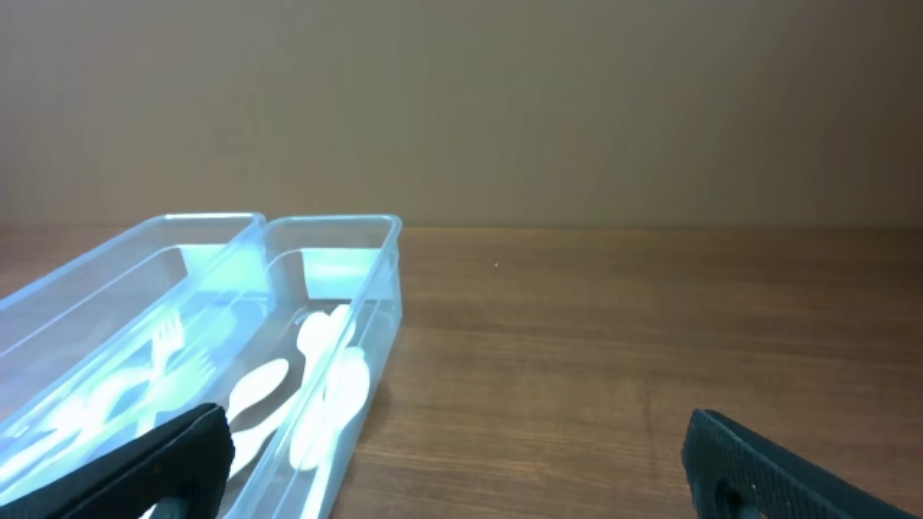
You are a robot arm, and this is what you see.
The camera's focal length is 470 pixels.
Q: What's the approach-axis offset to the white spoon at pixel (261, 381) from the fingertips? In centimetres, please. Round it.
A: 23 cm
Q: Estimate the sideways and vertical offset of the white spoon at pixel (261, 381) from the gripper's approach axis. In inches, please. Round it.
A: 6 in left, then 7 in down
